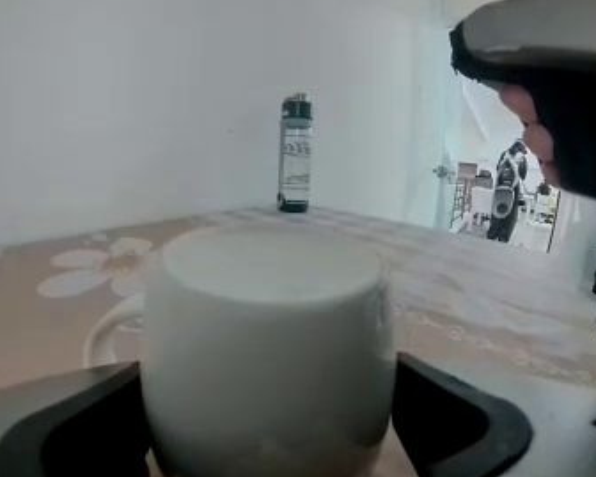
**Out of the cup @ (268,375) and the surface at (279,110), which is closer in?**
The cup @ (268,375)

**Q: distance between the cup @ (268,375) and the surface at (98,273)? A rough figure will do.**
Roughly 27 cm

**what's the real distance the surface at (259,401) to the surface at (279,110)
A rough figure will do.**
Roughly 66 cm

